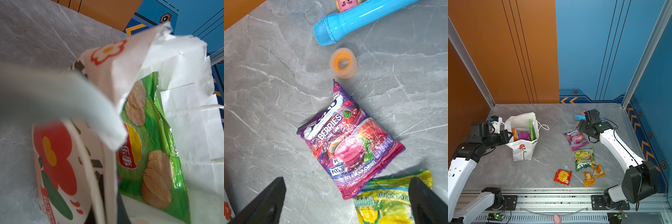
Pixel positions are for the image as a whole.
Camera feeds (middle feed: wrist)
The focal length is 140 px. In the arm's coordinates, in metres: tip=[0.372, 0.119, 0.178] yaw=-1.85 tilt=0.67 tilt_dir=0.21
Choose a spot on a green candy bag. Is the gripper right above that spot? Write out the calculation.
Green candy bag: at (388, 209)
Going straight down, the gripper lands at: (376, 147)
Gap right in the picture ≈ 0.015 m
Gap up in the picture ≈ -0.084 m
Picture right, in the arm's axes = (cos(yaw), sin(yaw)) = (cos(-1.85), sin(-1.85)) = (-0.276, -0.961)
Picture up, in the arm's axes = (-sin(yaw), cos(yaw)) = (0.961, -0.276)
Move = gap right * picture right + gap up * picture up = 0.015 * (-0.276, -0.961) + (-0.084) * (0.961, -0.276) = (-0.085, 0.009) m
New position = tip + move = (0.372, 0.119) + (-0.085, 0.009) = (0.287, 0.128) m
Distance to move = sqrt((-0.085)^2 + 0.009^2) = 0.085 m
Lined up (within 0.02 m)? 0.085 >= 0.02, so no
